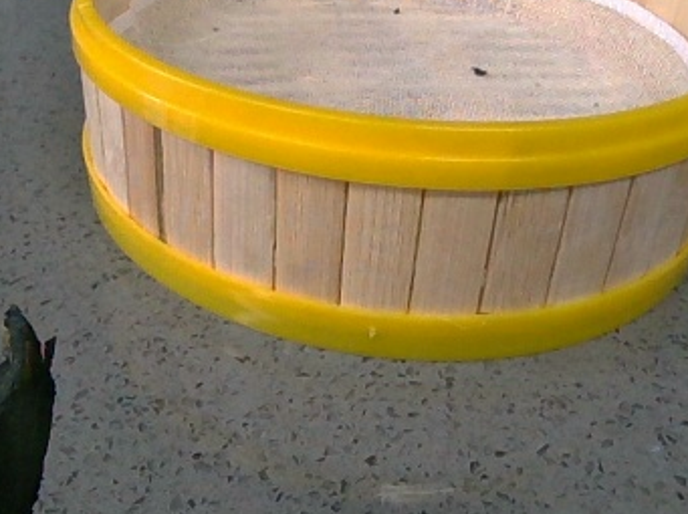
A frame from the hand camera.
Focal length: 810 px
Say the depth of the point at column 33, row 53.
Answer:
around 14.2 in
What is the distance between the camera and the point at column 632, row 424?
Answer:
around 7.9 in
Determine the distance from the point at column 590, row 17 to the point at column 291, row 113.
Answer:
around 7.7 in
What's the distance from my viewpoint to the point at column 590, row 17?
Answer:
around 12.9 in
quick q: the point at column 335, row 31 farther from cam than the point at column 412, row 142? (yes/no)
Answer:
yes
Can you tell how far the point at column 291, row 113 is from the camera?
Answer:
around 7.2 in
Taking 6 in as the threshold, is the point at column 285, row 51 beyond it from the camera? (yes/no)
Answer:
yes
